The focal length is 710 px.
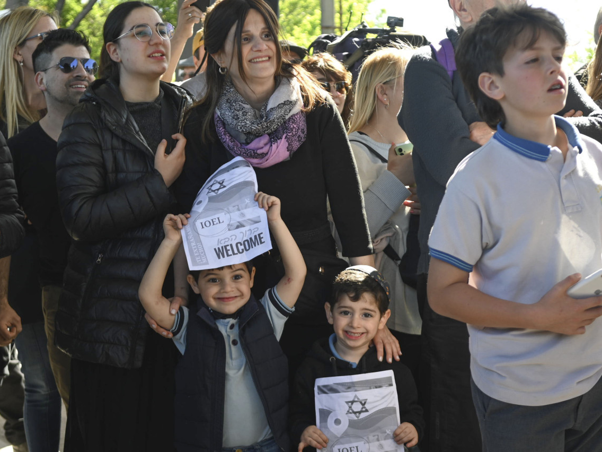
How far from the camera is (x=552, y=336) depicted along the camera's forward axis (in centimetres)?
198

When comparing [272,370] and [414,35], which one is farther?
[414,35]

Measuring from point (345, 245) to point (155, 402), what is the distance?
1.10 metres

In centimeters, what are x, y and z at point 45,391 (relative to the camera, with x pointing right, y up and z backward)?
(-141, -91, -389)

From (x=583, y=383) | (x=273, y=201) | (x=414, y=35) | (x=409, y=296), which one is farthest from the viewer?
(x=414, y=35)

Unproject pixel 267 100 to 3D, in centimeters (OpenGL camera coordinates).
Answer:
(-15, 55, -312)

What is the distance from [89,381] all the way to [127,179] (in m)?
0.91

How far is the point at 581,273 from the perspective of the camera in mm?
1966

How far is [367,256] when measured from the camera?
314 centimetres

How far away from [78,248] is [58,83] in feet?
3.85

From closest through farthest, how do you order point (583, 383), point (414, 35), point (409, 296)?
point (583, 383)
point (409, 296)
point (414, 35)

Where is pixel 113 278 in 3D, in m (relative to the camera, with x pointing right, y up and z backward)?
(-0.81, -0.23, -3.04)

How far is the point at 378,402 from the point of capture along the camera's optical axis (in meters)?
3.02

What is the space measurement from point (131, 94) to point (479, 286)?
1.94m

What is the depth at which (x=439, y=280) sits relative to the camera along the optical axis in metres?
2.05

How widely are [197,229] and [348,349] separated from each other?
858 mm

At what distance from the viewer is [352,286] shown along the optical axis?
307 centimetres

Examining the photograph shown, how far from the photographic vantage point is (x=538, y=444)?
1981 mm

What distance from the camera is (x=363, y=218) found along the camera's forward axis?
122 inches

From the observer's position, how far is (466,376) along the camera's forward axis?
302 centimetres

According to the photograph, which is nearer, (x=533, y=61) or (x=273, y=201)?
(x=533, y=61)

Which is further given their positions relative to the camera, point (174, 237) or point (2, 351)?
point (2, 351)

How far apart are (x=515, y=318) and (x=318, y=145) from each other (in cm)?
141
